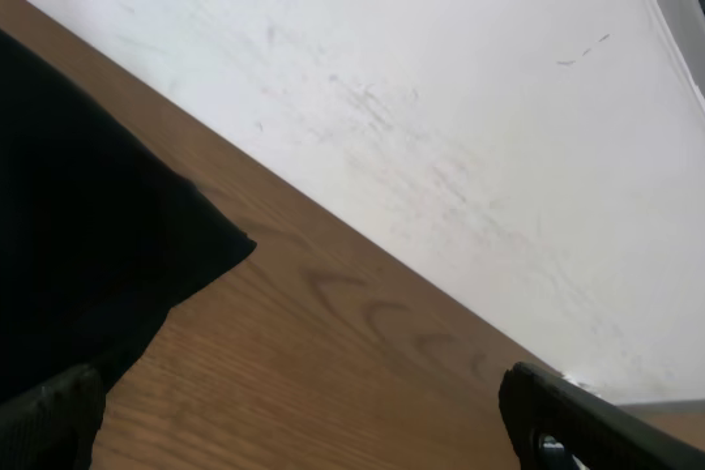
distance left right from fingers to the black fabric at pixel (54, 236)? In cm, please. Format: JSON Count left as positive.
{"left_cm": 14.4}

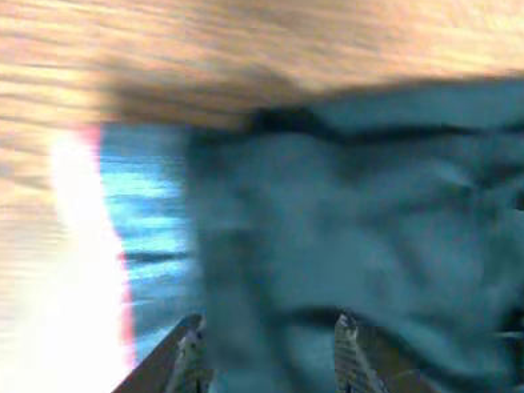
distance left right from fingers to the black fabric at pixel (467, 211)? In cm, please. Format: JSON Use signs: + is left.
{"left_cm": -11.3}

